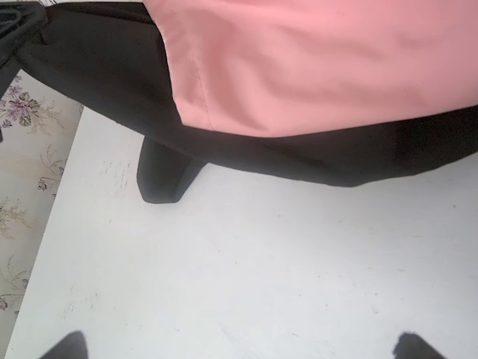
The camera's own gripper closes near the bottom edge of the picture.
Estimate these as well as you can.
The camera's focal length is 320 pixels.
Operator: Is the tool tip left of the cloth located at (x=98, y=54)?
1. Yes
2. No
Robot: 2
